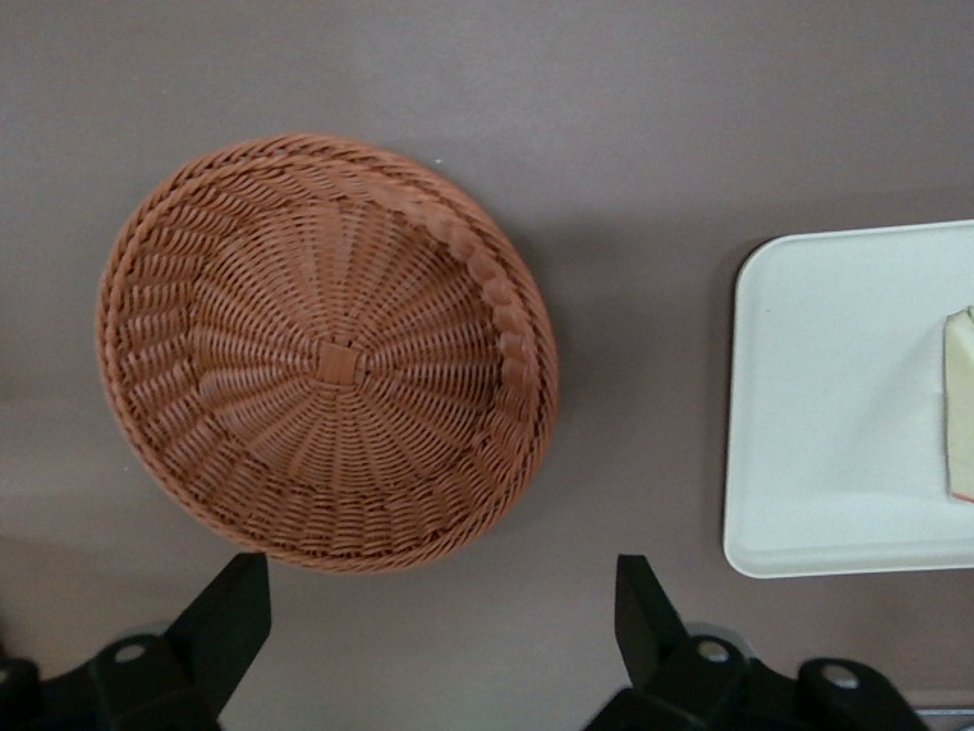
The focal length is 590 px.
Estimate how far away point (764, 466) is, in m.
0.438
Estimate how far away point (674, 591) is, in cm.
48.3
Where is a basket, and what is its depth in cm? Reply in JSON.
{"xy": [326, 343], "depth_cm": 40.3}
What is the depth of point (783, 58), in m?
0.346
